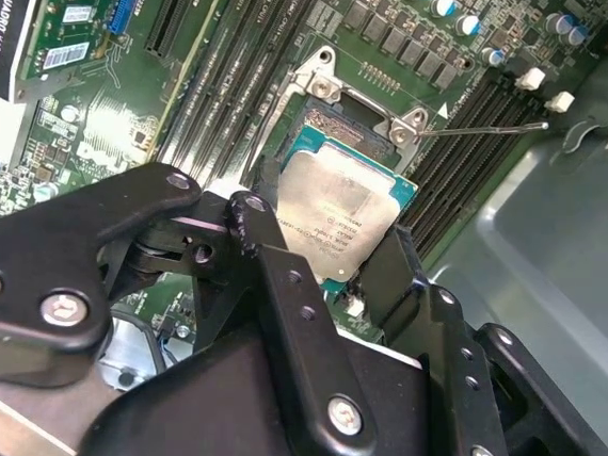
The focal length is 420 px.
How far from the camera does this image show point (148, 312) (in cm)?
25.9

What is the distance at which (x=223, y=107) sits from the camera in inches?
8.04

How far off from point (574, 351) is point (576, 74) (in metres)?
0.14

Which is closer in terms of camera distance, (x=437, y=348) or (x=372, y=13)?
(x=437, y=348)

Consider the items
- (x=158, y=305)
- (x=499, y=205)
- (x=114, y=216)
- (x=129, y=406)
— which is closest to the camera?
(x=129, y=406)

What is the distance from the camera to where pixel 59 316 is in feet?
0.19

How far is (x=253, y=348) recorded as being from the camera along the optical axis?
0.07 metres

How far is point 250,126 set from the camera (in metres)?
0.21

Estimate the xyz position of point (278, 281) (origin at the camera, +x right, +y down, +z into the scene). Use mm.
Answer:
(-5, 10, 81)

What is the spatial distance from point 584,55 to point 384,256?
0.16 m

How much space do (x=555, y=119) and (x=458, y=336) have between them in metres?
0.17

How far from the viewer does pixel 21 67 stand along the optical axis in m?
0.13

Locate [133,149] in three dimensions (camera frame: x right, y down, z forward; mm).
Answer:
(-86, -40, 212)

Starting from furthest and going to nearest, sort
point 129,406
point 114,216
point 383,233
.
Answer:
1. point 383,233
2. point 114,216
3. point 129,406

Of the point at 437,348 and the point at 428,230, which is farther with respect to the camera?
the point at 428,230

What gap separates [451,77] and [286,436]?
18.9 cm

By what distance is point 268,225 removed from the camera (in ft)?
0.35

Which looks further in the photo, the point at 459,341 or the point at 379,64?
the point at 379,64

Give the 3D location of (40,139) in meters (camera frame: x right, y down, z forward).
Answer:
(-0.131, -0.044, 0.207)

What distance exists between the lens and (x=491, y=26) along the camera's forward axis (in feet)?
0.65

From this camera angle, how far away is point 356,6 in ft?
0.60

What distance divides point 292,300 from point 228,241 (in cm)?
3.3

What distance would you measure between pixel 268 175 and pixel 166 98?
9.9 cm
